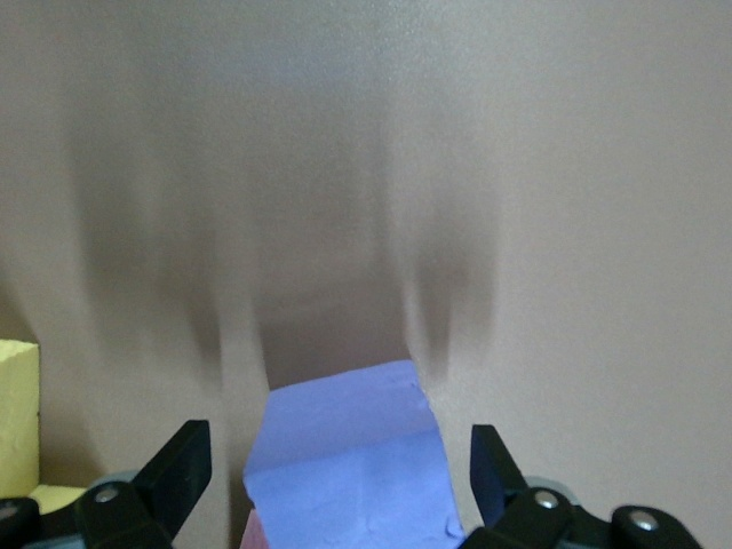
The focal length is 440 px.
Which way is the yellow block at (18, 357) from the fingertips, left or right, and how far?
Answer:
left by 12.0 centimeters
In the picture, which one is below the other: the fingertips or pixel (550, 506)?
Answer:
pixel (550, 506)
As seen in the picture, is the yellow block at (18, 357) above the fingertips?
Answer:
yes
